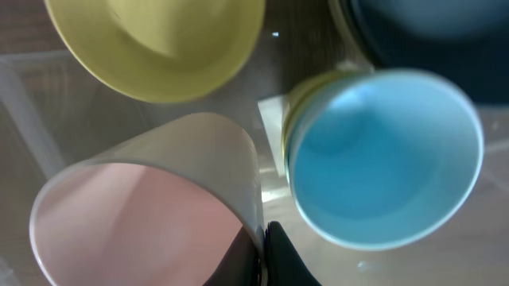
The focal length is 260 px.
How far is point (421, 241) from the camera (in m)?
0.27
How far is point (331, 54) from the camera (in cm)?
21.3
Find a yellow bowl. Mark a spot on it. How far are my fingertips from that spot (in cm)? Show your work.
Where the fingertips would meet: pixel (253, 234), depth: about 9.5 cm
Yellow bowl: pixel (163, 48), depth: about 19.3 cm
Ahead = object depth - fingertip depth = 19.3 - 9.5 = 9.8 cm
Right of the fingertips: about -6.9 cm
Down from the fingertips: about -10.5 cm
Total distance = sqrt(ahead^2 + right^2 + down^2) = sqrt(9.8^2 + (-6.9)^2 + (-10.5)^2) = 15.9 cm
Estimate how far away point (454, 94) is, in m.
0.09
